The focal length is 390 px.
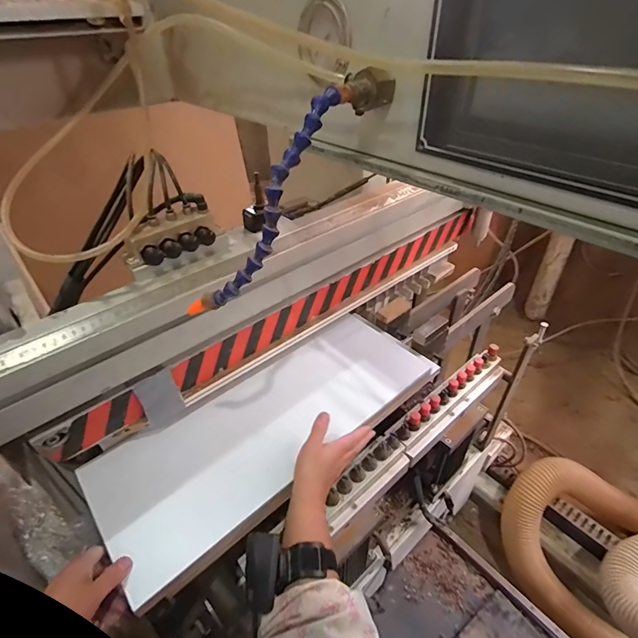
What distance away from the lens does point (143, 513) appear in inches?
19.33

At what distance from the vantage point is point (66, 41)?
55.1 centimetres

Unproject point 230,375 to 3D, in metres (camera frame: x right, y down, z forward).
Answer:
(-0.141, 0.090, 0.616)

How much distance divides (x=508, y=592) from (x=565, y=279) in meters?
1.552

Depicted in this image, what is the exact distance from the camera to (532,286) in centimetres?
207.0

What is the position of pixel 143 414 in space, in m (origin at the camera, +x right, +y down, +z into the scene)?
(-0.248, 0.134, 0.546)

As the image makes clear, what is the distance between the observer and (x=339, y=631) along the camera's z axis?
0.372 metres

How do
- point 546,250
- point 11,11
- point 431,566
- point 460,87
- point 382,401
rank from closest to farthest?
1. point 460,87
2. point 11,11
3. point 382,401
4. point 431,566
5. point 546,250

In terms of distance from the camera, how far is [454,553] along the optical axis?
3.581 ft

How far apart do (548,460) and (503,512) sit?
0.746 feet

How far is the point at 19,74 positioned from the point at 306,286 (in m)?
0.506

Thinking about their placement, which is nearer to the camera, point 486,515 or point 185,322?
point 185,322

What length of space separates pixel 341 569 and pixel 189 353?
0.456m

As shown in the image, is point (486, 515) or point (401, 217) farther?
point (486, 515)

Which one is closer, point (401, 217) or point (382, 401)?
point (382, 401)

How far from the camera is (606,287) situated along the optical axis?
6.012 feet

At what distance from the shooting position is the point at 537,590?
3.801 feet

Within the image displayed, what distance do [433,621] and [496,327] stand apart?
5.485ft

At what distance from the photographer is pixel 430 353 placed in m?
0.744

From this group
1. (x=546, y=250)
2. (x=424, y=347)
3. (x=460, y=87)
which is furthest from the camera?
(x=546, y=250)

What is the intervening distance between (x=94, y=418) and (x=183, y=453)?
0.127 m

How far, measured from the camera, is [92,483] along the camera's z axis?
524 mm

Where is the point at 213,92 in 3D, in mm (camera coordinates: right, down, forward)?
(-159, -342, 584)
